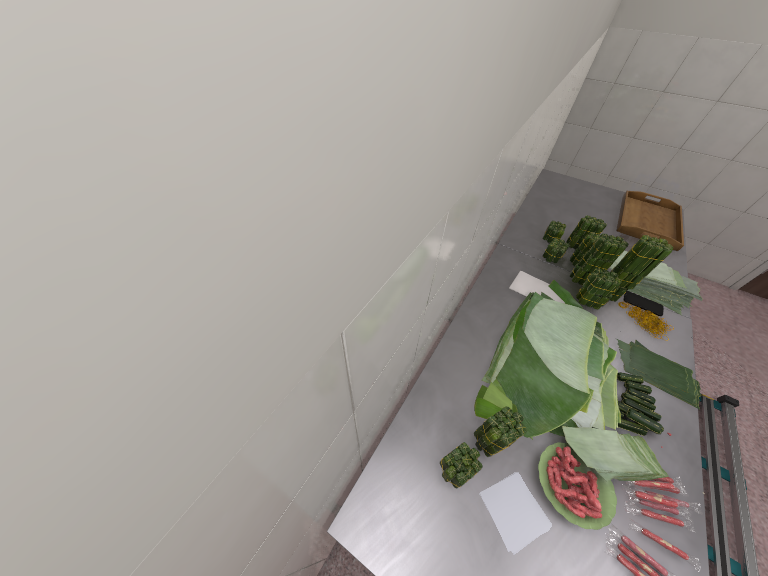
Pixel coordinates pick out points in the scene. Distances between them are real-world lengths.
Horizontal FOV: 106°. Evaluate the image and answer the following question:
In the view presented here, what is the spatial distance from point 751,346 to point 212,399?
11.110 feet

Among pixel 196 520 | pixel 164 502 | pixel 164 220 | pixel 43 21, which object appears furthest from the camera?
pixel 196 520

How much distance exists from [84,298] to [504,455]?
3.610 ft

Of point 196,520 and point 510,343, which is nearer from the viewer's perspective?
point 196,520

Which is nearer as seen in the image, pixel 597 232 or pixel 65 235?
pixel 65 235

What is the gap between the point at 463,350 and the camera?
1.176 m

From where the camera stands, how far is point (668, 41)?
1850 millimetres

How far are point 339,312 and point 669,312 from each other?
1.698 m

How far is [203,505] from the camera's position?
252 mm

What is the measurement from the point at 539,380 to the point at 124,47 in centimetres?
125.2

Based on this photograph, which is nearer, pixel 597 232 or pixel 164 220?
pixel 164 220

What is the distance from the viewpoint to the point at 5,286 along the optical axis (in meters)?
0.094

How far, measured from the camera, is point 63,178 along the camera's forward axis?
0.095m

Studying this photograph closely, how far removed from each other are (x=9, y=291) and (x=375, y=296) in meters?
0.313

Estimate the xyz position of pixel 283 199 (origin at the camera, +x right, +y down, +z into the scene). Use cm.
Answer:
(-6.1, -5.4, 17.8)

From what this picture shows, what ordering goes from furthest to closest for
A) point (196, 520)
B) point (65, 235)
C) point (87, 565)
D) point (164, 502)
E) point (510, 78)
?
point (510, 78) → point (196, 520) → point (164, 502) → point (87, 565) → point (65, 235)

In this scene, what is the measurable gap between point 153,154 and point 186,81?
0.030 metres

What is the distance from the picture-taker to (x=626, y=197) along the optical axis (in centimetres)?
188.3

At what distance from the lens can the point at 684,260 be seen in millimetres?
1570

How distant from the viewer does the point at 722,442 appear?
168.1 centimetres

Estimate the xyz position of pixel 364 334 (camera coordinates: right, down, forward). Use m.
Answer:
(-0.028, 0.066, 0.416)

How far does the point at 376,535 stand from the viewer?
0.798 m

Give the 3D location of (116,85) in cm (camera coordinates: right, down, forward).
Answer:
(-8.8, -6.6, 9.6)
